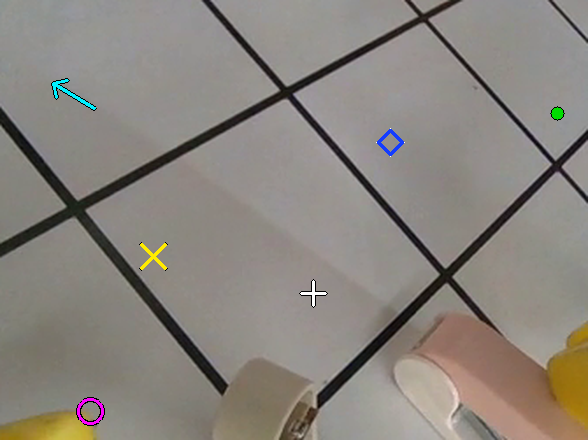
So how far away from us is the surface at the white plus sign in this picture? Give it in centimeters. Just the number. 25.3
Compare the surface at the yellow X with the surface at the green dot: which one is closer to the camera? surface at the yellow X
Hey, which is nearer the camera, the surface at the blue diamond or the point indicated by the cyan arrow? point indicated by the cyan arrow
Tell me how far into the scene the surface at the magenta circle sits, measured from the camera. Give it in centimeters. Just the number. 21.1
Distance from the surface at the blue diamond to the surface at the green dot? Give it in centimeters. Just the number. 11.1
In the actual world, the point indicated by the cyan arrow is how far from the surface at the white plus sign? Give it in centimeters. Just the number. 11.9
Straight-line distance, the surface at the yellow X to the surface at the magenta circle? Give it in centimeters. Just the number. 5.3
